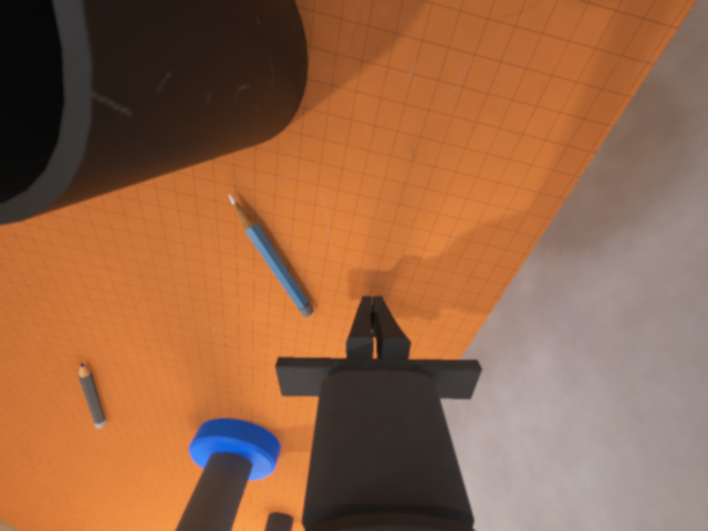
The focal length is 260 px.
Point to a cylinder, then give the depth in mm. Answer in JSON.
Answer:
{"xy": [279, 522], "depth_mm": 384}

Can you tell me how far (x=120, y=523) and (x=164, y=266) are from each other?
661mm

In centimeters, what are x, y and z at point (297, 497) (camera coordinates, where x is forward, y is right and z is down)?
(35.7, -7.8, 31.6)

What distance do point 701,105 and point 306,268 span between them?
1.329ft

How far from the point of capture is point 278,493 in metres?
0.36

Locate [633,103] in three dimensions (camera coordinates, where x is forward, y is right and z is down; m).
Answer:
(0.319, 0.341, -0.198)

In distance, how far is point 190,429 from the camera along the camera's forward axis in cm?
28.0

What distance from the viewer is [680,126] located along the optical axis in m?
0.27

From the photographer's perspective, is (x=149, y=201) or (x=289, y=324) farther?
(x=289, y=324)

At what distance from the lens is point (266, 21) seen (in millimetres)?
66

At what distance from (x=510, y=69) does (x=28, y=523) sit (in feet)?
3.45

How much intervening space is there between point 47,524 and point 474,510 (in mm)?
841

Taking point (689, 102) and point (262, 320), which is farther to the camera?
point (689, 102)

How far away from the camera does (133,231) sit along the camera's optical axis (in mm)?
157

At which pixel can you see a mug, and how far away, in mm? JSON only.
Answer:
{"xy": [136, 91], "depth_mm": 36}

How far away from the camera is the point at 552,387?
1.122ft

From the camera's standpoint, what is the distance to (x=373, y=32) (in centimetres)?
10.2

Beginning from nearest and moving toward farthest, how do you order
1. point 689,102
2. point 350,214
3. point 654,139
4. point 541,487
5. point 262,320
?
point 350,214, point 262,320, point 689,102, point 654,139, point 541,487

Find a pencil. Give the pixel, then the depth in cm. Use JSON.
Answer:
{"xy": [272, 260], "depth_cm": 15.1}

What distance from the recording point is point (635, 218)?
0.29 metres
